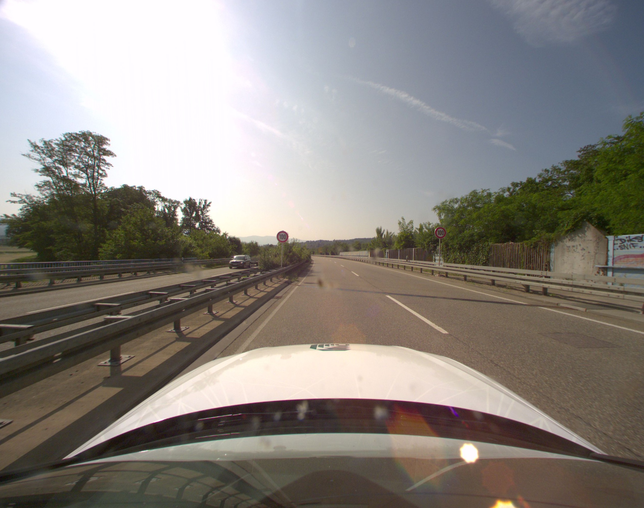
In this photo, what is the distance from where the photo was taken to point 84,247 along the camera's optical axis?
44502 millimetres

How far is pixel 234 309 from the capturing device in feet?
21.3

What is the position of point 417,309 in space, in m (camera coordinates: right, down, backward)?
(2.49, 1.55, -6.57)

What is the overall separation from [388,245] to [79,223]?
192ft

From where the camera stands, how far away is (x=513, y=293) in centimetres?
872

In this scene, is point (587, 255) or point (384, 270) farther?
point (384, 270)

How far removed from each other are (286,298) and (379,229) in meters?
47.6

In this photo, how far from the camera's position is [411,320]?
5.56 m

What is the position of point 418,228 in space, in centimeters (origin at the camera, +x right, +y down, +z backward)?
(972, -249, -2550)

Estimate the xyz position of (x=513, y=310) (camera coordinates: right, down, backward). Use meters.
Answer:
(4.95, 1.52, -6.39)

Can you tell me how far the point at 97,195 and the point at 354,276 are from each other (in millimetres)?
56593

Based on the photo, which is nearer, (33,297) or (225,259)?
(33,297)

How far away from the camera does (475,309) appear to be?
6.58 metres

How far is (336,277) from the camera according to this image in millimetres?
16040

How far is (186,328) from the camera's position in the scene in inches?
188

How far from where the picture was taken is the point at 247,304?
23.4ft

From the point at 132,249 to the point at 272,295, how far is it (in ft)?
68.7

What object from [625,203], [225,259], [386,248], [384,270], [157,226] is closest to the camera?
[625,203]

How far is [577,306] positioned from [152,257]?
28760 mm

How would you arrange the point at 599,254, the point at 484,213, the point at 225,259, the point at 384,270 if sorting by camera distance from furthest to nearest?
the point at 225,259 → the point at 384,270 → the point at 484,213 → the point at 599,254

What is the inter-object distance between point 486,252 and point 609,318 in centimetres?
1056

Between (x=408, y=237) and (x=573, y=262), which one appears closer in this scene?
(x=573, y=262)

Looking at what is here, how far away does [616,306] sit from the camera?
6.35 meters
